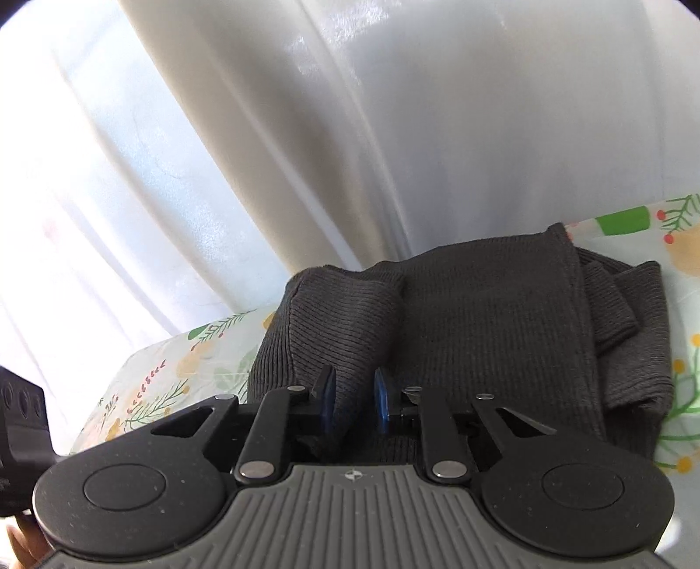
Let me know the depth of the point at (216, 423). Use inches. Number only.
2.8
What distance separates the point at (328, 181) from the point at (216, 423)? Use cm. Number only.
31.7
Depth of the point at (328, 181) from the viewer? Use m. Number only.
0.347
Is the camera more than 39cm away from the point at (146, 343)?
yes
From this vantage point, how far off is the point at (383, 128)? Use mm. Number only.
301
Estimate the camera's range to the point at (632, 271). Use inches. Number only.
6.8
